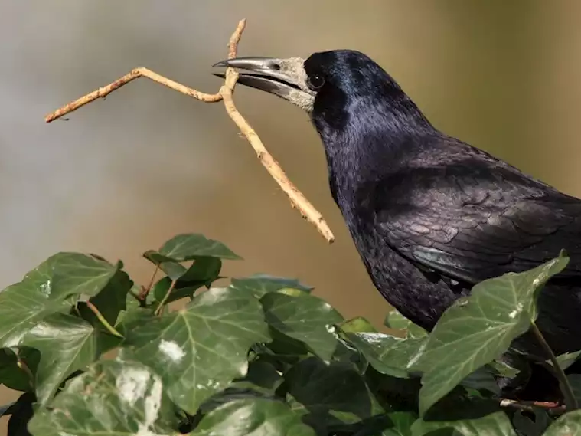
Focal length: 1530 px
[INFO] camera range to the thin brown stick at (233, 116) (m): 1.12
